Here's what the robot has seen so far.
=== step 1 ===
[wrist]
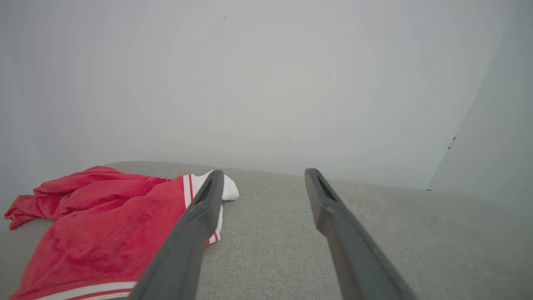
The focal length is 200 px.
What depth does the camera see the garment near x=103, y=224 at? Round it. 0.21 metres
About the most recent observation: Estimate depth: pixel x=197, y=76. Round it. 0.52 metres
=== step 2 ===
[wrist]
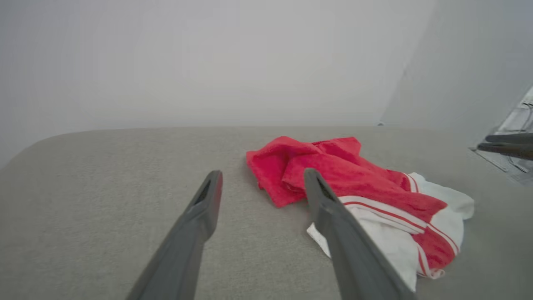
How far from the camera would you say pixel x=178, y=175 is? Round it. 0.32 metres
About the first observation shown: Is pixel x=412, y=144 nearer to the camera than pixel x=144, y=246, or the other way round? pixel x=144, y=246
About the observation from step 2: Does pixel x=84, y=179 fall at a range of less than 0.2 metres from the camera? no
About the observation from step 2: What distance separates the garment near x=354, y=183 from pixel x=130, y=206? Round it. 0.30 metres
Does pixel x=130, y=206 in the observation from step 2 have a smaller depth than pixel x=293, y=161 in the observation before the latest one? yes
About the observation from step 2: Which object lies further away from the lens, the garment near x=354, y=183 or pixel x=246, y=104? pixel x=246, y=104
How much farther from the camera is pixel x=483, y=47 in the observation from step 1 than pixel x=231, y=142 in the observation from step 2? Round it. 0.11 metres
